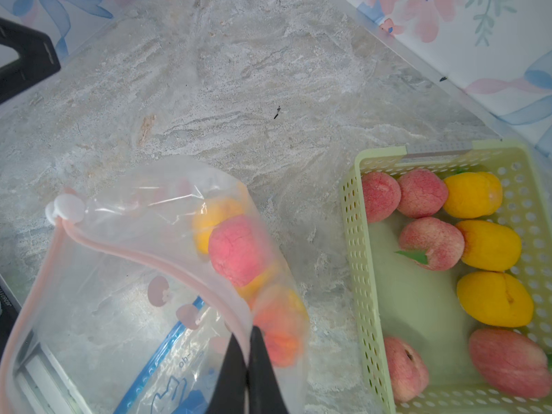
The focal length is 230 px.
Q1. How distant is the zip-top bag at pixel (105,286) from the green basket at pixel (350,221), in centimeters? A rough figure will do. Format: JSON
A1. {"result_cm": 36}

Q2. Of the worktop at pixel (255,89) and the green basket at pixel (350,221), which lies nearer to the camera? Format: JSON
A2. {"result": "green basket"}

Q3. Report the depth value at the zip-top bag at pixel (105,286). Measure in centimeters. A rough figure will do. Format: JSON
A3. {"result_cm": 31}

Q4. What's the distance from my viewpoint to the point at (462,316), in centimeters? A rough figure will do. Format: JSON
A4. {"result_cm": 36}

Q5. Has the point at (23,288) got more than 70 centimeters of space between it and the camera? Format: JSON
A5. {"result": false}

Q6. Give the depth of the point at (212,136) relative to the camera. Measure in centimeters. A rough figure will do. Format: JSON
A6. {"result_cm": 37}

